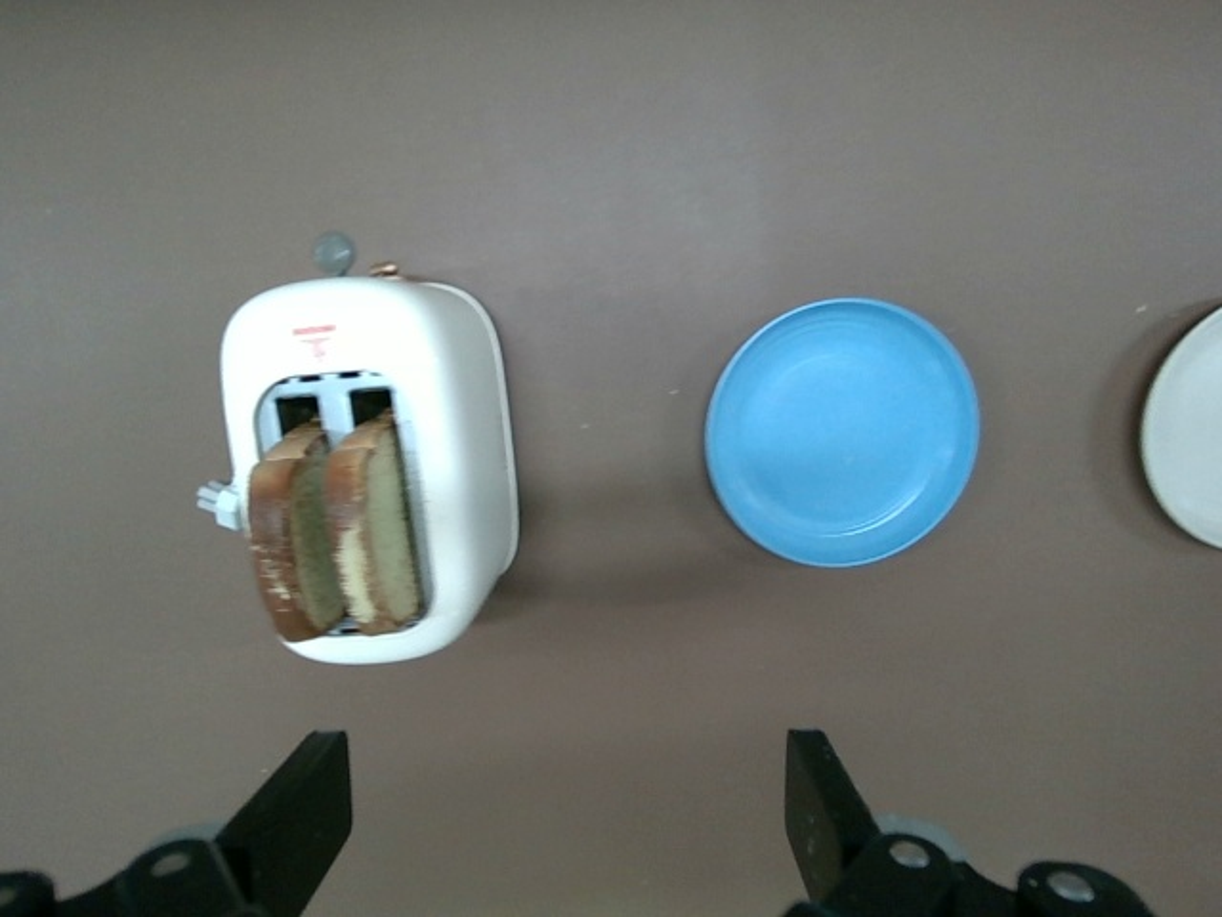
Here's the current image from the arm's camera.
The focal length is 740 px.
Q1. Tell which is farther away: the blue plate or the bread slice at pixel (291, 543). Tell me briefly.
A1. The blue plate.

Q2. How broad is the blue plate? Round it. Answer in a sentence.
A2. I'd say 0.20 m.

